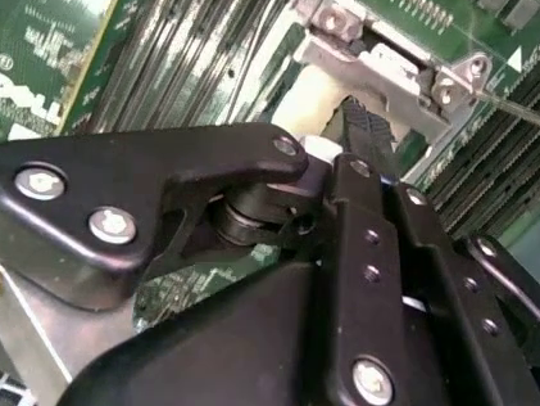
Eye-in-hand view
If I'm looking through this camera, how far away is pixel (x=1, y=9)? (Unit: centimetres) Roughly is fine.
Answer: Depth: 17 centimetres.
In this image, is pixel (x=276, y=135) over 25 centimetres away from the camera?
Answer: no
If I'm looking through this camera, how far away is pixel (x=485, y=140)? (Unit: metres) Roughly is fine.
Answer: About 0.18 metres.
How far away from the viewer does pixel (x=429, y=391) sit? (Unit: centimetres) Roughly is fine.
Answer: Somewhere near 8 centimetres.
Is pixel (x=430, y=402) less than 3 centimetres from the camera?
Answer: no
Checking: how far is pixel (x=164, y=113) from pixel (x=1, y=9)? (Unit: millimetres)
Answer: They're about 61 millimetres apart.
